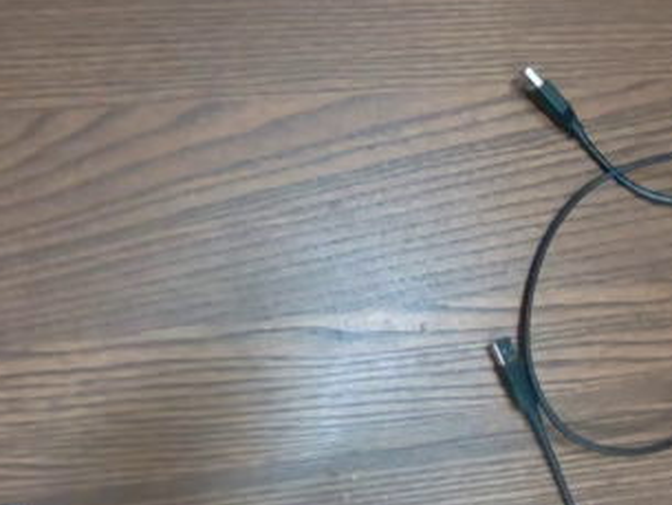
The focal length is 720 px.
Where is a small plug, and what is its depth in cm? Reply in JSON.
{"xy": [536, 87], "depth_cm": 40.4}
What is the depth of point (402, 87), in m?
0.40
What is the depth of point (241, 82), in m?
0.39
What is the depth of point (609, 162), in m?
0.41
